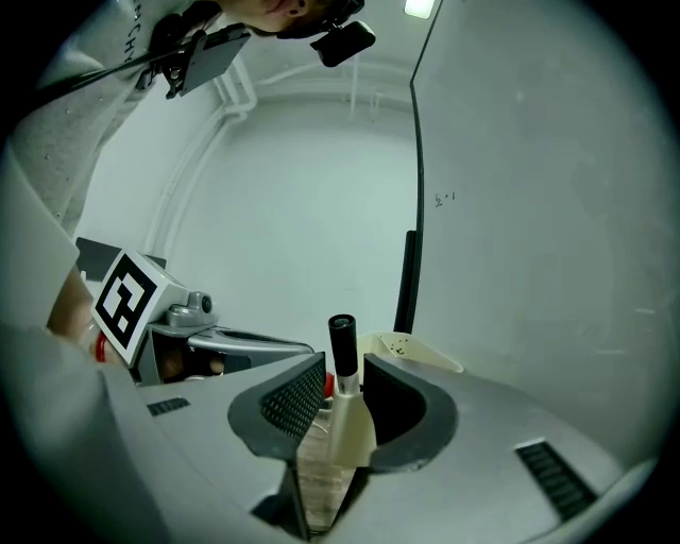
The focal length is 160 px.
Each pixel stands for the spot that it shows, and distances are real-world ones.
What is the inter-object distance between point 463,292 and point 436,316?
0.048m

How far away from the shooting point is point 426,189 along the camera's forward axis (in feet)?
0.770

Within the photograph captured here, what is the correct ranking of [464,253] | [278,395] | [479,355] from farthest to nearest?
[464,253]
[479,355]
[278,395]

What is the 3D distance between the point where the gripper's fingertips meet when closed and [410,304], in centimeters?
17.0

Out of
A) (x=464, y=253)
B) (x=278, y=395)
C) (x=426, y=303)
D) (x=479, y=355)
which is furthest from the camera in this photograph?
(x=426, y=303)

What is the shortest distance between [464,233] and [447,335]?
10.8 cm

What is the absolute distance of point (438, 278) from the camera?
0.178 m

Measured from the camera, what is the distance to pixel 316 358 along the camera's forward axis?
0.093m

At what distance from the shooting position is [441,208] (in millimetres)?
189

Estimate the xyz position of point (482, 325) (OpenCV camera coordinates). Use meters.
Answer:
(0.118, 0.045, 0.101)

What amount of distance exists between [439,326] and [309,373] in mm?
150

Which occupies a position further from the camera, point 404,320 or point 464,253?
point 404,320

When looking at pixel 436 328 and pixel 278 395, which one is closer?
pixel 278 395

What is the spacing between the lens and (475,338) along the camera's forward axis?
105mm

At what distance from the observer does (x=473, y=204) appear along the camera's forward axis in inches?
5.14

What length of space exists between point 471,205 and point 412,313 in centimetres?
16.1

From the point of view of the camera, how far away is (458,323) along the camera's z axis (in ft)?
0.426

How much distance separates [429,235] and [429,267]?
0.160ft

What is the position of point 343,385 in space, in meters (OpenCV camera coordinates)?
(0.004, 0.078, 0.096)

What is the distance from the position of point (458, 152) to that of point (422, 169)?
0.114 metres

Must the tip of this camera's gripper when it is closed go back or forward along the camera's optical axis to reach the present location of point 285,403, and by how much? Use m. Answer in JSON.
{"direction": "back", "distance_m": 0.047}

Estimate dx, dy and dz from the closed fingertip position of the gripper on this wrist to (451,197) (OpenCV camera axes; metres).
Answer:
(0.150, -0.147, 0.063)

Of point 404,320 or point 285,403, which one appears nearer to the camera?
point 285,403

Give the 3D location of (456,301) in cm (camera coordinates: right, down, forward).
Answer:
(11.9, 3.0, 14.0)

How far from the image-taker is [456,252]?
5.98 inches

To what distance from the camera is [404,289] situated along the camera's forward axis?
0.813ft
